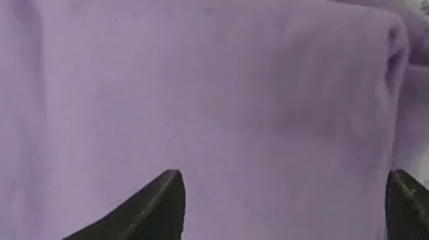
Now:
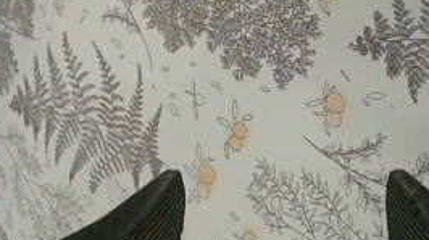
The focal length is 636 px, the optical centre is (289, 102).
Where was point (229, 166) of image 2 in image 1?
out of view
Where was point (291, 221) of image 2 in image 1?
out of view
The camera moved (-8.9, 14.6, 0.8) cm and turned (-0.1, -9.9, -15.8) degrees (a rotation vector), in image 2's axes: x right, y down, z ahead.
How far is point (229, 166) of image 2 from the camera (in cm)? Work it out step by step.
Match in image 1: out of view, so can't triangulate
Depth: about 33.9 cm
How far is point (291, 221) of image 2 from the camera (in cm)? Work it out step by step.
Match in image 1: out of view, so can't triangulate
Depth: about 32.1 cm
